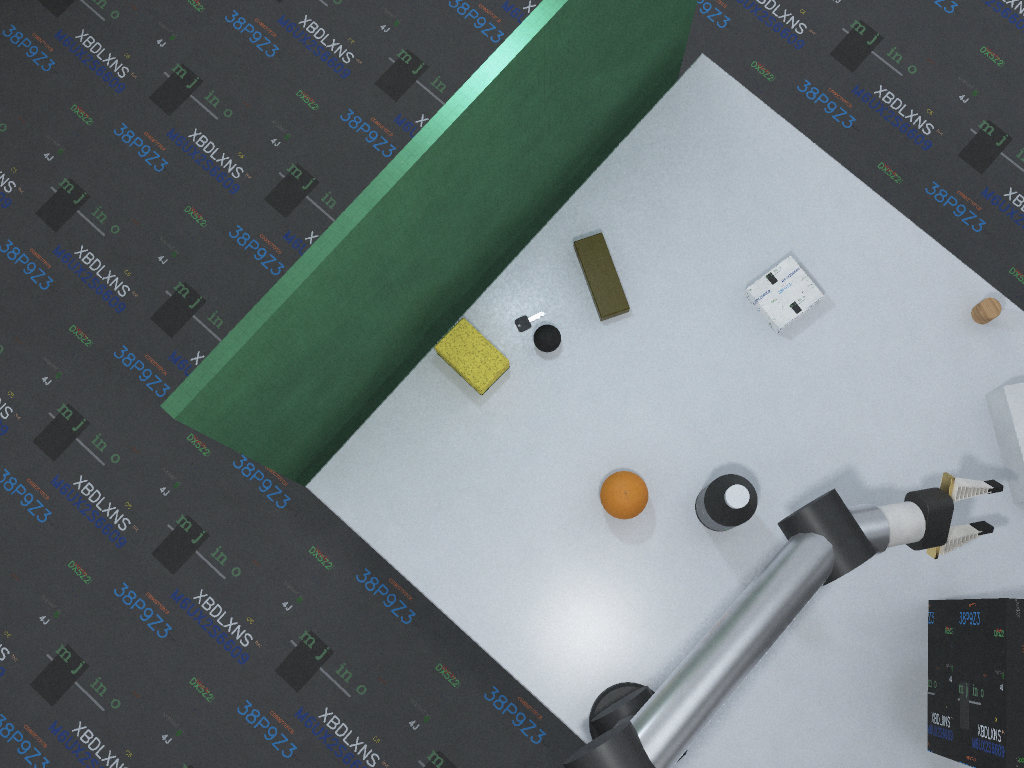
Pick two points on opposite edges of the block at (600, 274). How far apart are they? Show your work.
True size ≈ 12.3 cm
Endpoints: (587, 237), (615, 316)
Size in pixels = √((615 − 587)² + (316 − 237)²) = 84 px
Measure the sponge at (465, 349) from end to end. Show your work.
True size ≈ 9.7 cm
Endpoints: (448, 332), (496, 380)
Size in pixels = √((496 − 448)² + (380 − 332)²) = 68 px
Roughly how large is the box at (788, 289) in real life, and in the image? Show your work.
True size ≈ 8.7 cm
Endpoints: (759, 312), (807, 276)
Size in pixels = √((807 − 759)² + (312 − 276)²) = 60 px
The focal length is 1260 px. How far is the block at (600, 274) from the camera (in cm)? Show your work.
Depth = focal length × true size / size in pixels = 1260 × 12.3 / 84 = 184.5 cm
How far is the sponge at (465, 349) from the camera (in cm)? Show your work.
Depth = focal length × true size / size in pixels = 1260 × 9.7 / 68 = 179.7 cm
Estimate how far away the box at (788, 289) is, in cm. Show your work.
Depth = focal length × true size / size in pixels = 1260 × 8.7 / 60 = 182.7 cm
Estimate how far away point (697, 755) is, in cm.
171.7
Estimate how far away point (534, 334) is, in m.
1.799
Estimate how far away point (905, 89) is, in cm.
278.5
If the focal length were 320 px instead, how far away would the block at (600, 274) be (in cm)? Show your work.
Depth = focal length × true size / size in pixels = 320 × 12.3 / 84 = 46.9 cm
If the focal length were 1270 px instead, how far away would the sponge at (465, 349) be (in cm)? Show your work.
Depth = focal length × true size / size in pixels = 1270 × 9.7 / 68 = 181.2 cm
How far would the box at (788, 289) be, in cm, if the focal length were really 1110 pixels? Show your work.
Depth = focal length × true size / size in pixels = 1110 × 8.7 / 60 = 160.9 cm
